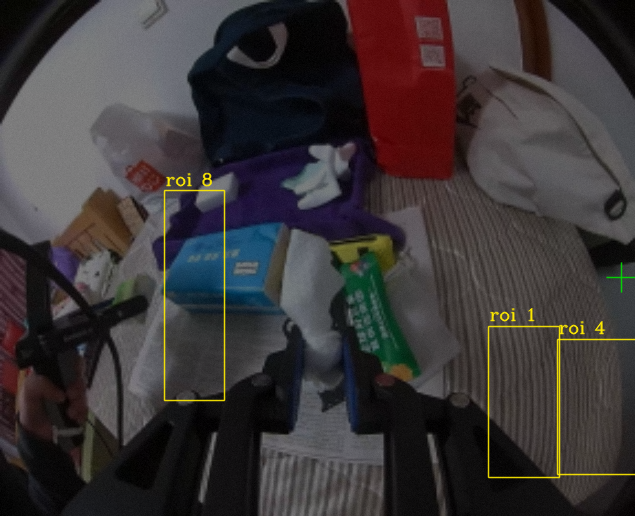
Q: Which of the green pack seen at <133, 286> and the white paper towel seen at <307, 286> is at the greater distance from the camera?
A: The green pack.
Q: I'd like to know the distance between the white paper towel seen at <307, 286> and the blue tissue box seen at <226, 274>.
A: Approx. 14.5 centimeters.
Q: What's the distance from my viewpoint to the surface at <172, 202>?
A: Approx. 52.2 centimeters.
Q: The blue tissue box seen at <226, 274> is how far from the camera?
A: Approx. 22.7 centimeters.
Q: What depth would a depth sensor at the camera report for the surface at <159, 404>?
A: Approx. 21.7 centimeters.
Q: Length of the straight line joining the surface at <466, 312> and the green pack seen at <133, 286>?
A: Approx. 33.8 centimeters.
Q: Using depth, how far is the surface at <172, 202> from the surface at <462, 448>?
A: Approx. 67.4 centimeters.
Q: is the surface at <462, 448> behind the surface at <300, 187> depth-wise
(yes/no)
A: No.
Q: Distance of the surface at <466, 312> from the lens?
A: Approx. 19.8 centimeters.
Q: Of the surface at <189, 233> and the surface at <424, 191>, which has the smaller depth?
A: The surface at <424, 191>.
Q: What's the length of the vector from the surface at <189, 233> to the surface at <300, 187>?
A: Approx. 22.5 centimeters.
